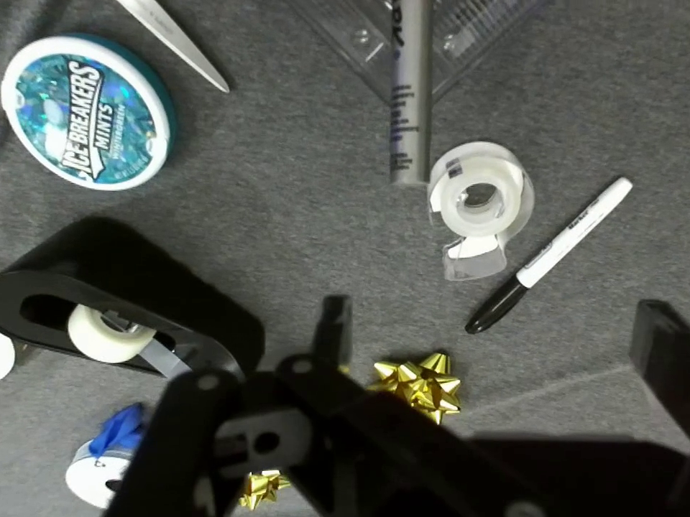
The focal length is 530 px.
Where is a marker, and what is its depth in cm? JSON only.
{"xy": [515, 288], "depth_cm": 33.3}
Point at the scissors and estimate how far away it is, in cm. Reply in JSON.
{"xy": [173, 40], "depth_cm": 24.9}
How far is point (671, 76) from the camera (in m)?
0.272
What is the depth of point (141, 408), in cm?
40.9
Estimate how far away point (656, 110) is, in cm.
28.2
